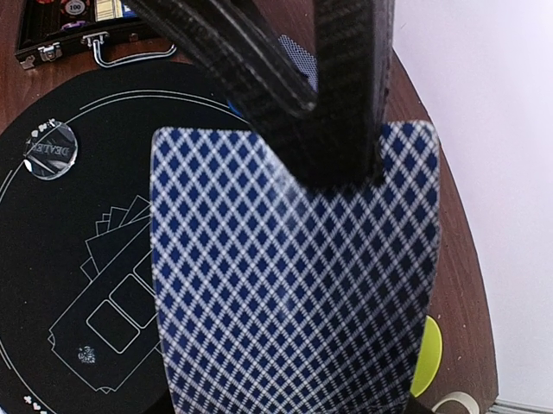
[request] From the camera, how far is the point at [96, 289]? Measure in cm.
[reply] Approximately 23.0 centimeters
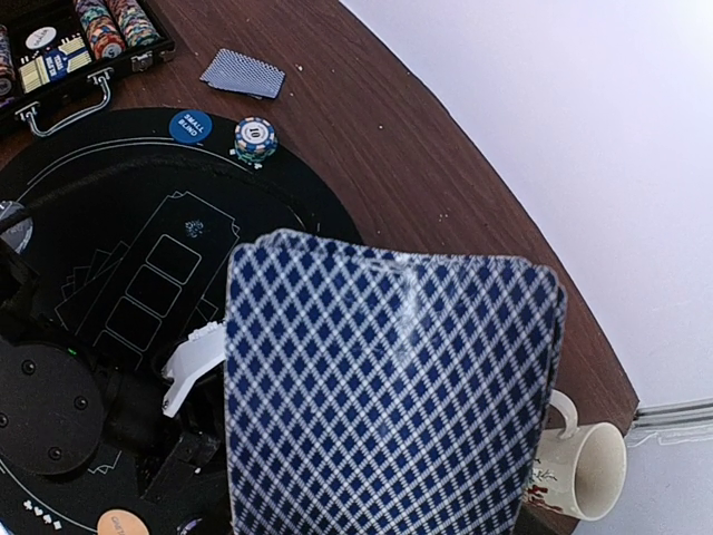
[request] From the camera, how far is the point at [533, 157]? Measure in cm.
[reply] Approximately 48.5 centimeters
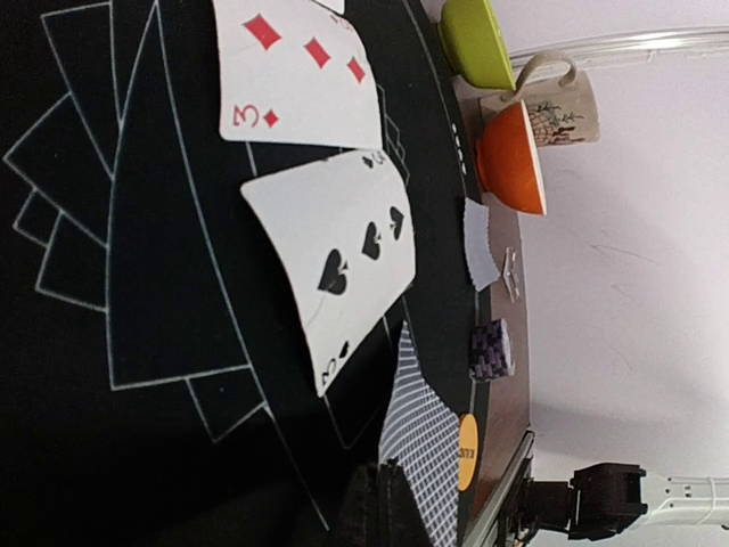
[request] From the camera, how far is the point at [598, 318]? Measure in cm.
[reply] Approximately 57.3 centimeters
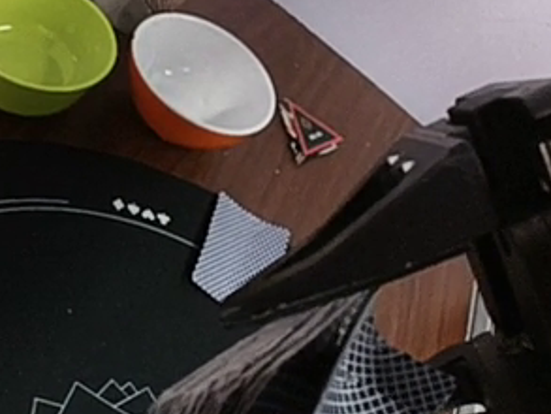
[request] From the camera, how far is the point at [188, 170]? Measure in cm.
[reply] Approximately 46.3 centimeters
